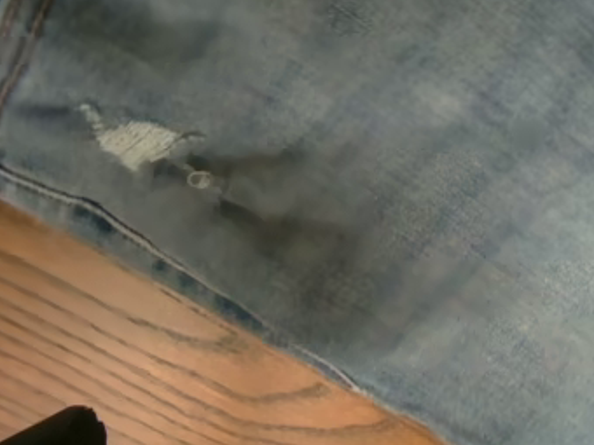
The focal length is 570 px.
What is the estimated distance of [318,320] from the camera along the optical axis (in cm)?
20.7

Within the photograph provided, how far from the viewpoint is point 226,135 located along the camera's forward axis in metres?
0.189

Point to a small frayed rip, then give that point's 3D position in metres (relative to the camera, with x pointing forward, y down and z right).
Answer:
[138, 142], at (0.191, -0.026, -0.050)

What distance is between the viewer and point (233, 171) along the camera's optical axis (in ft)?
0.631

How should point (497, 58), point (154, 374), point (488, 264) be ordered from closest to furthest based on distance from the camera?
point (497, 58)
point (488, 264)
point (154, 374)

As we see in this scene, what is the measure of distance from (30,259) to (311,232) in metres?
0.096

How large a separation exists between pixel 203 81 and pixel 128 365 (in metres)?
0.108

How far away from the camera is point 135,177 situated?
19.5 cm

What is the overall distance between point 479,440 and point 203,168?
151mm

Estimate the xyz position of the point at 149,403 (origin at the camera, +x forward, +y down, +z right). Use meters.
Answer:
(0.223, 0.069, -0.055)

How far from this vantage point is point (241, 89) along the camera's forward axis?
18.4 cm

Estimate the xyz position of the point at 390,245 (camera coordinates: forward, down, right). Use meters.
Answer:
(0.196, 0.008, 0.033)

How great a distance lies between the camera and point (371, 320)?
0.674ft

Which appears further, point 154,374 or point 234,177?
point 154,374

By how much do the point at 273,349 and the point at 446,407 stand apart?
7.2 cm

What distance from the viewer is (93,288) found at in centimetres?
20.9

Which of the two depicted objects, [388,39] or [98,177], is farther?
[98,177]

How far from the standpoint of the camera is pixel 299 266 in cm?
20.1
